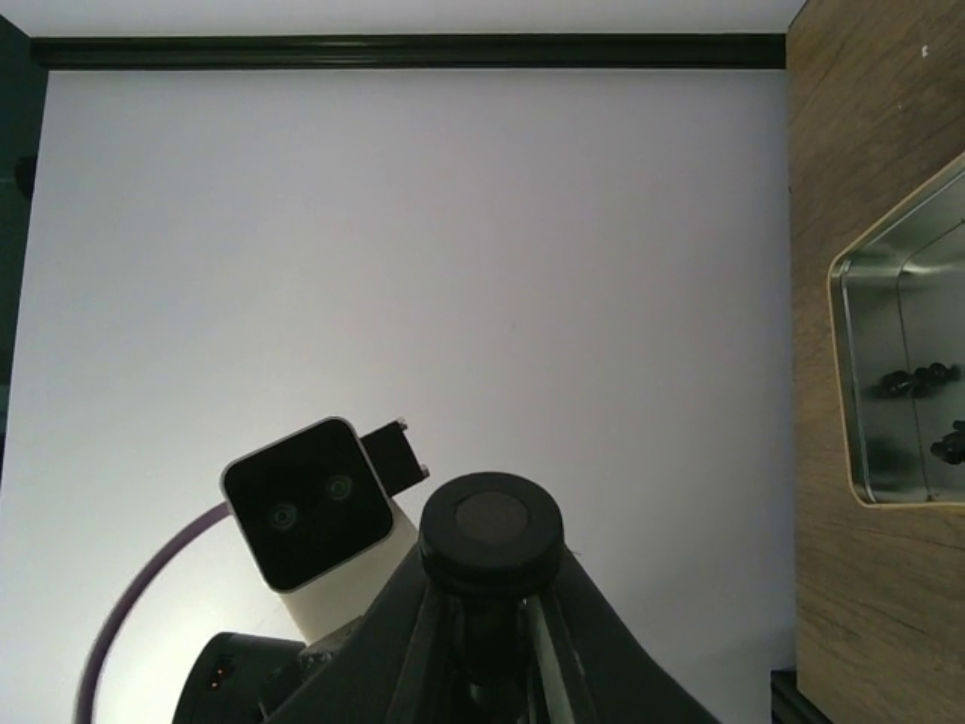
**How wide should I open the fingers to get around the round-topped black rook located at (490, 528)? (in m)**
approximately 0.018 m

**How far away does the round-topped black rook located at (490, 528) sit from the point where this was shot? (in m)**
approximately 0.075 m

